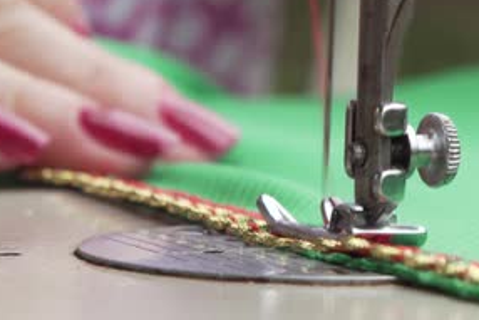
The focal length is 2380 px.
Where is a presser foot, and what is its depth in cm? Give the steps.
Location: (337, 223)
Edges: (260, 211), (427, 237)
Size in the image = √((427 - 260)² + (237 - 211)²) = 169 px
Actual size ≈ 2.4 cm
Depth = focal length · actual size / size in the image = 2380 · 2.4 / 169 = 33.8 cm
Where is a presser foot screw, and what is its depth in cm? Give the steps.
Location: (437, 149)
Edges: (436, 114), (439, 186)
Size in the image = √((439 - 436)² + (186 - 114)²) = 72 px
Actual size ≈ 1.0 cm
Depth = focal length · actual size / size in the image = 2380 · 1.0 / 72 = 33.1 cm
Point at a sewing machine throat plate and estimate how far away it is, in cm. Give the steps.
Location: (213, 257)
Edges: (82, 243), (391, 280)
Size in the image = √((391 - 82)² + (280 - 243)²) = 311 px
Actual size ≈ 4.4 cm
Depth = focal length · actual size / size in the image = 2380 · 4.4 / 311 = 33.7 cm
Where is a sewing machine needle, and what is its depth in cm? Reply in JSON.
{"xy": [329, 67], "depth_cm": 35.4}
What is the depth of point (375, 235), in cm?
34.0
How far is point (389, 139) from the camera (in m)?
0.336
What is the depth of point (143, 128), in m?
0.433
